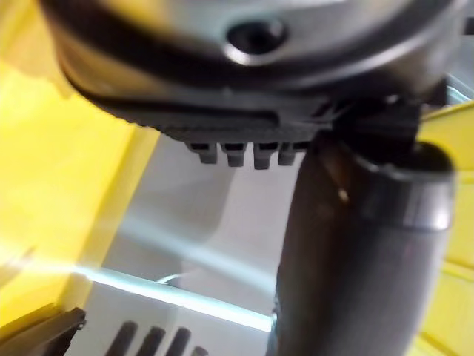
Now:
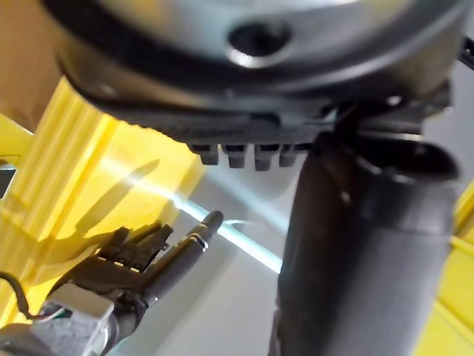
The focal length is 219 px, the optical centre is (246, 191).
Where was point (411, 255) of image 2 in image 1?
moved
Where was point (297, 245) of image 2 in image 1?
on the gripper
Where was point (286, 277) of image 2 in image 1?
on the gripper
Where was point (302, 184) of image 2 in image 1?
on the gripper
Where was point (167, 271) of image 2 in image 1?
out of view
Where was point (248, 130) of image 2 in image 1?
on the gripper
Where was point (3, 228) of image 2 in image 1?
out of view
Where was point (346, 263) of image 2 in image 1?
on the gripper
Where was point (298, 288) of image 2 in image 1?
on the gripper
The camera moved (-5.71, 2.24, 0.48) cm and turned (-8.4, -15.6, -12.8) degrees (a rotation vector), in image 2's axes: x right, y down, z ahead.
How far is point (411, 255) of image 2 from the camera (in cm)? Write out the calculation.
In image 1: it moved, so can't triangulate
Depth by eye ≈ 4.3 cm
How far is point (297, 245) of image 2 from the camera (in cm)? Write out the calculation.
In image 1: it moves with the camera, so can't triangulate
Depth by eye ≈ 6.2 cm
